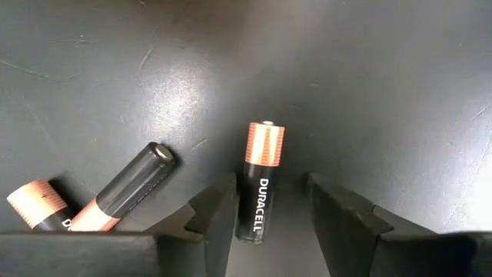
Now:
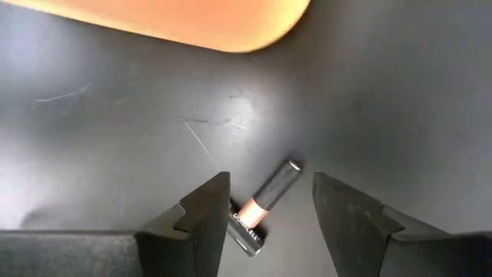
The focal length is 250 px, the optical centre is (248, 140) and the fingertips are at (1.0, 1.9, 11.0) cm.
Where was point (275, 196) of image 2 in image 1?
[130, 196]
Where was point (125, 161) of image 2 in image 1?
out of view
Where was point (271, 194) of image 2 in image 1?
[124, 193]
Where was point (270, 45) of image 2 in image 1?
out of view
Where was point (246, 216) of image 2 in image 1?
[82, 224]
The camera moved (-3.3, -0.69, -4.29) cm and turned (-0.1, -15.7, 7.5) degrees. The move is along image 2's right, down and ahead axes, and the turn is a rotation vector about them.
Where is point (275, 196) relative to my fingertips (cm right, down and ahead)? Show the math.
Match in image 1: (130, 196)
Lens distortion: small
With the camera's turn undone = (130, 196) rotated by (0.1, 15.7, -7.5) degrees = (213, 201)
Parallax in x = 213 - 275 = -62 px
Pixels from centre = 213 - 248 = -35 px
Depth = (focal length × move right - pixels from centre × move ahead) / parallax = (250 × (-3.3) - (-35) × (-4.29)) / (-62) = (-825 - 150.15) / (-62) = -975.15 / (-62) = 15.7 cm
Right of the camera = (x - centre x) × depth / focal length = (275 - 248) × 15.7 / 250 = 1.7 cm
Down from the camera = (y - centre y) × depth / focal length = (196 - 140) × 15.7 / 250 = 3.5 cm
Offset = (right, down, depth) - fingertips = (1.7, 3.5, 15.7) - (1.0, 1.9, 11.0) = (0.7, 1.6, 4.7) cm
Would the fingertips close on that exact spot? no
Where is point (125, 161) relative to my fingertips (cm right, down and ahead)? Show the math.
Match in image 1: out of view, so can't triangulate
Depth ≈ 19.6 cm
Right of the camera = (x - centre x) × depth / focal length = (125 - 248) × 19.6 / 250 = -9.6 cm
Down from the camera = (y - centre y) × depth / focal length = (161 - 140) × 19.6 / 250 = 1.6 cm
Offset = (right, down, depth) - fingertips = (-9.6, 1.6, 19.6) - (1.0, 1.9, 11.0) = (-10.6, -0.3, 8.6) cm
Would the fingertips close on that exact spot? no
